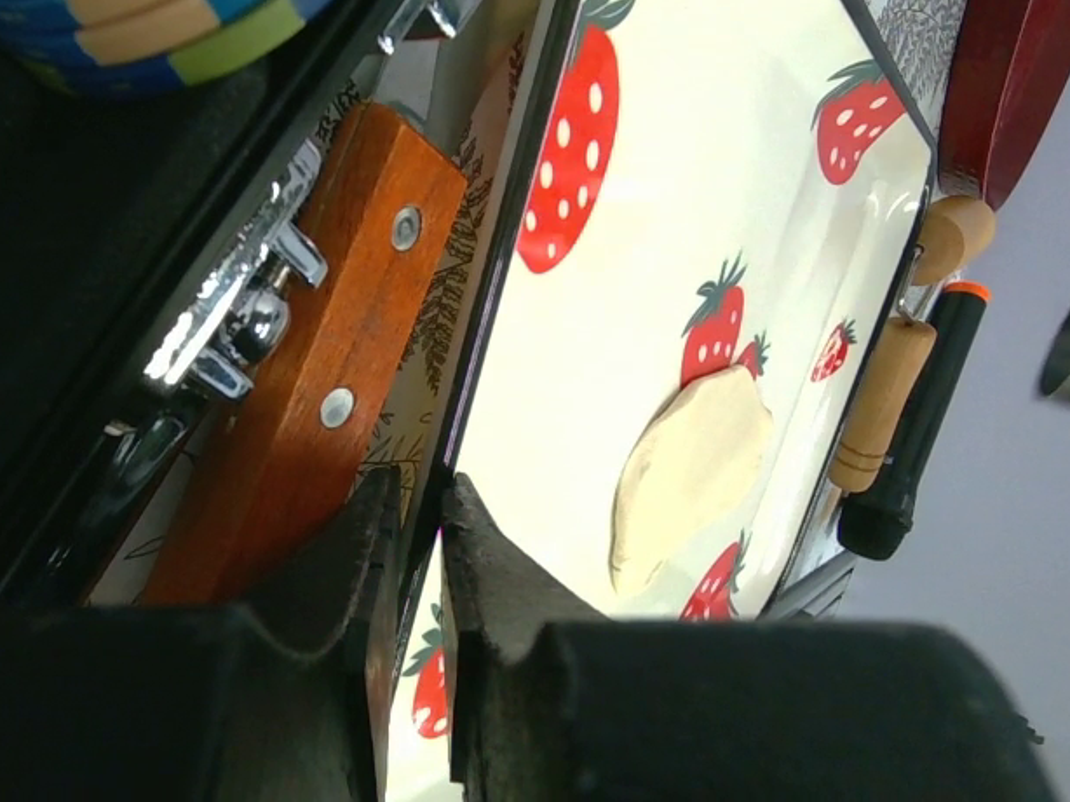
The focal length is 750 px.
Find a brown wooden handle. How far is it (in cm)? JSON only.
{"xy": [908, 339], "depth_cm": 45.6}
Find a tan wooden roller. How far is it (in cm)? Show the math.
Pixel: (959, 225)
Edge pixels: (950, 274), (963, 197)
Apparent span = √((963 − 950)² + (274 − 197)²) = 78 px
Physical span ≈ 4.6 cm
Depth = focal length × physical span ÷ apparent span = 750 × 4.6 ÷ 78 = 44.2 cm
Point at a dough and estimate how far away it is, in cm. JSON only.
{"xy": [692, 469], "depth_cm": 27.7}
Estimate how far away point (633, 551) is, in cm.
26.2
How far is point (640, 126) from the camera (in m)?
0.18
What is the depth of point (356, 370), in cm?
11.8
